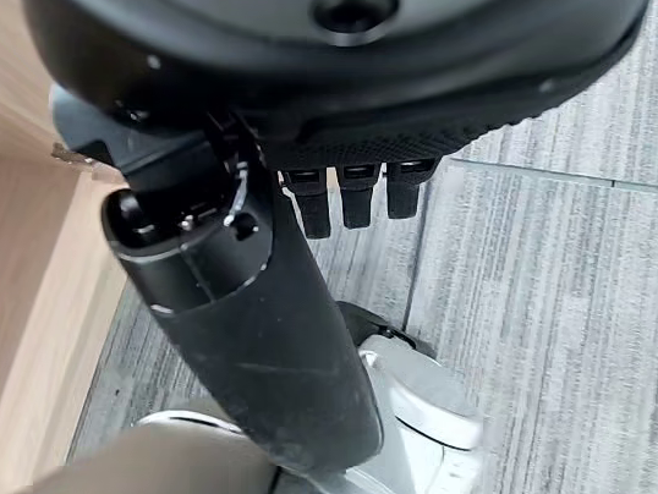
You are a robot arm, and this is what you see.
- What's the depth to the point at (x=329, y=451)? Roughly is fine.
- roughly 11 centimetres
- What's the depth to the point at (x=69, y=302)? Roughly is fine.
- roughly 52 centimetres
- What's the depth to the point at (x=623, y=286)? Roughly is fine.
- roughly 49 centimetres
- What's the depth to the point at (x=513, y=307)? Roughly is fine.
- roughly 50 centimetres
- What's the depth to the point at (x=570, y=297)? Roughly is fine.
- roughly 50 centimetres
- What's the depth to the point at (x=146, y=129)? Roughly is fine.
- roughly 6 centimetres
